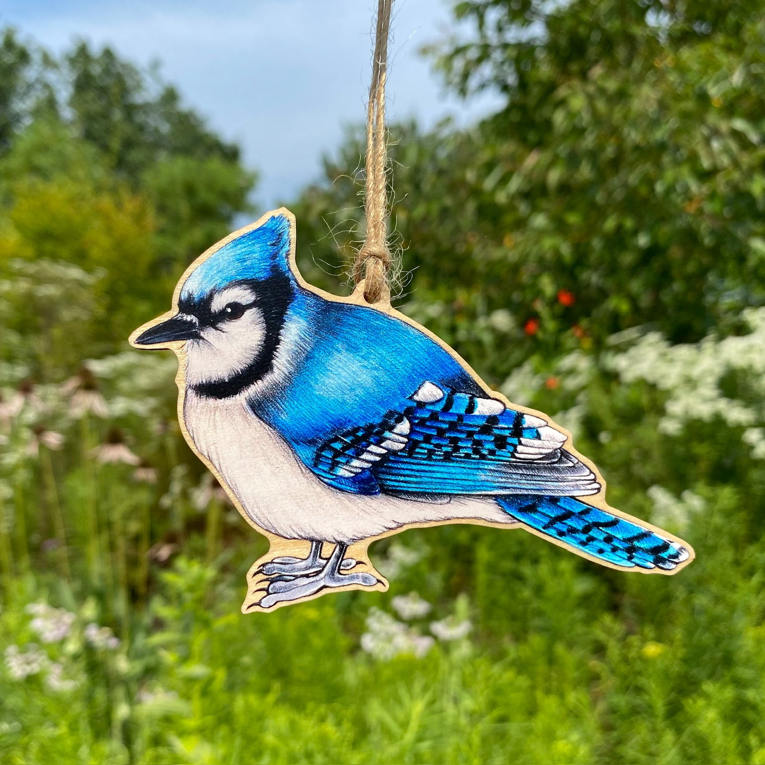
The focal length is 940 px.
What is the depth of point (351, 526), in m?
0.155
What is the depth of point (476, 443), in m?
0.149
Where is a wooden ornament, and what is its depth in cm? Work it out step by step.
Position in the image: (363, 430)
Endpoints: (149, 323), (673, 571)
Size in the image = √((673 − 149)² + (571 − 323)²) = 580 px
Actual size ≈ 9.3 cm
Depth = focal length × actual size / size in the image = 940 × 9.3 / 580 = 15.1 cm
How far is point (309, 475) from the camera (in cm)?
15.3
